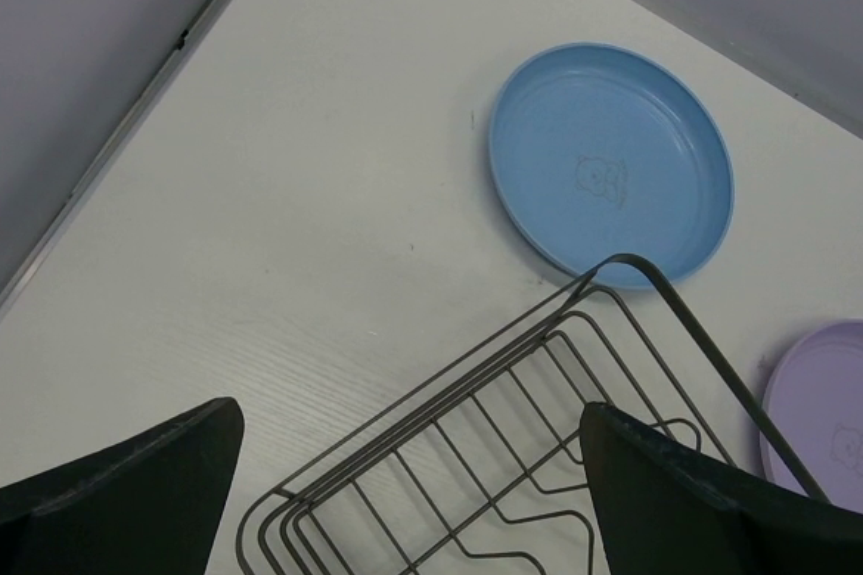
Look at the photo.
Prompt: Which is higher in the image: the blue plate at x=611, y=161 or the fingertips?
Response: In the image, the blue plate at x=611, y=161 appears higher than the fingertips.

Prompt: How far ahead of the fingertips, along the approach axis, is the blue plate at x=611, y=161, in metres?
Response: For the fingertips to be even with the blue plate at x=611, y=161, the arm must advance 0.313 metres.

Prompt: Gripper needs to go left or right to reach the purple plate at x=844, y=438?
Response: To bring the tool in line with the purple plate at x=844, y=438, nudge it right.

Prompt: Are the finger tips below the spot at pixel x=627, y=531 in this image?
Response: No.

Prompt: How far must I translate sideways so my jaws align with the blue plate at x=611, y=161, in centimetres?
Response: The sideways correction needed to align the end effector with the blue plate at x=611, y=161 is 14.4 centimetres right.

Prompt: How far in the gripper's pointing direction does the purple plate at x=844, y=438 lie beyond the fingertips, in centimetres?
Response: Along the gripper's pointing direction, the purple plate at x=844, y=438 lies ahead of the fingertips by 14.3 centimetres.

